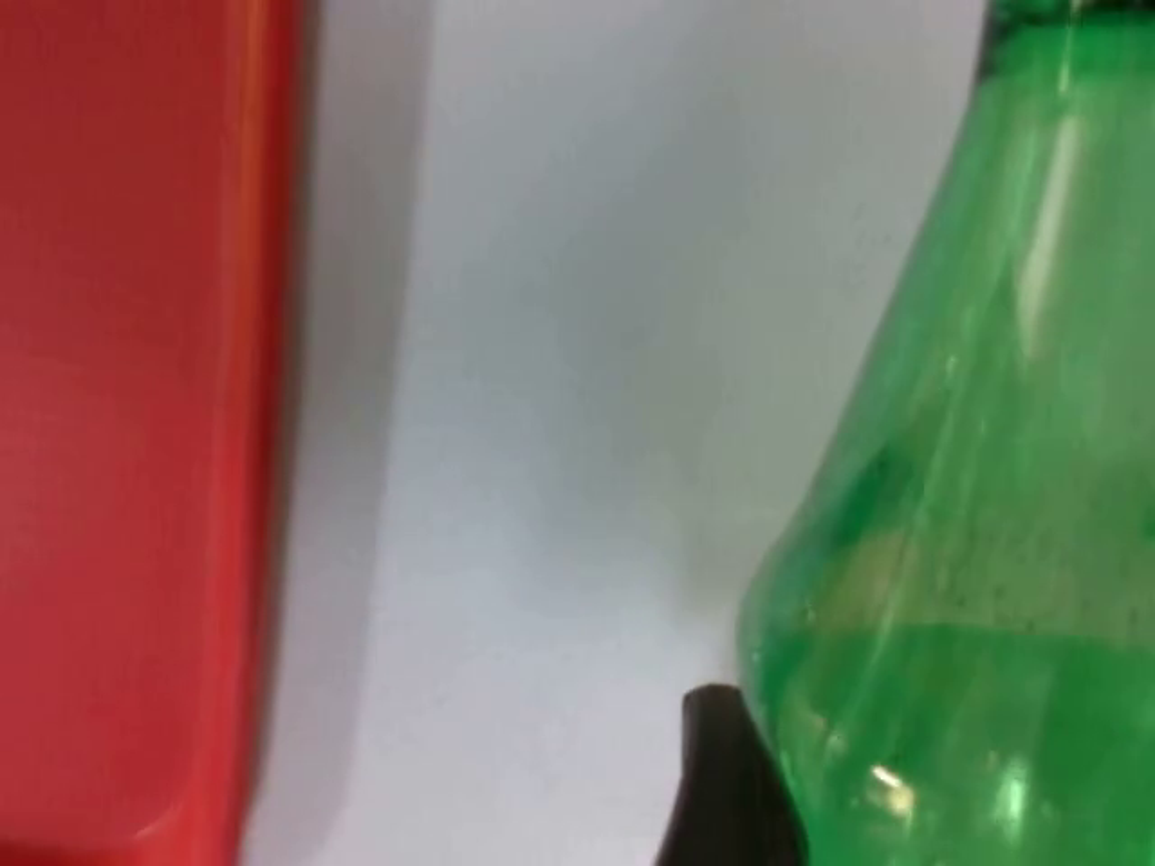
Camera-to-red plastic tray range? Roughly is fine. 138 millimetres
